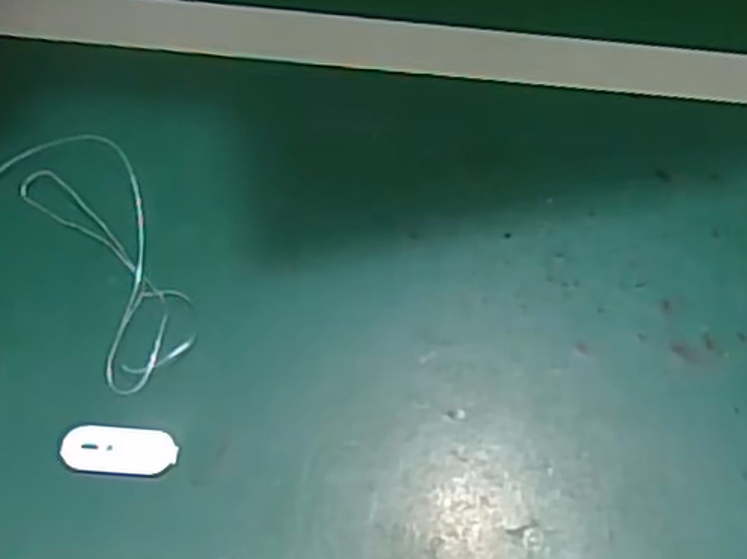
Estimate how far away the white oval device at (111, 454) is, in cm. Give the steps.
Opposite edges: (59, 446), (178, 455)
Real size: about 5.3 cm
Size in pixels = sqrt((178 - 59)^2 + (455 - 446)^2) = 119 px
Focal length: about 930 px
Distance from the camera = focal length * real size / size in pixels = 930 * 5.3 / 119 = 41.4 cm
